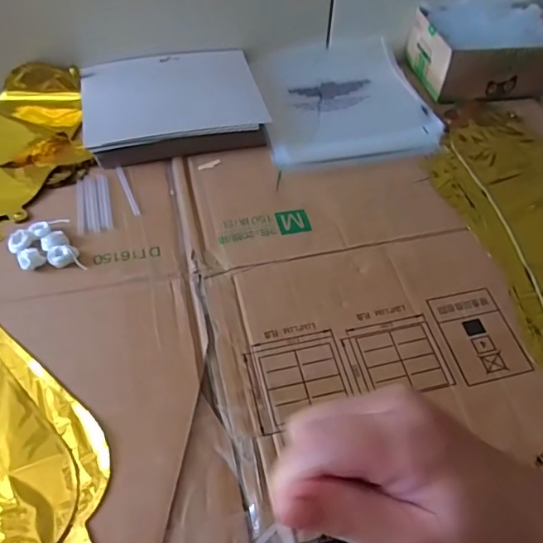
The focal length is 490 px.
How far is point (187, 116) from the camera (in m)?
0.59
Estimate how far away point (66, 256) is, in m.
0.45
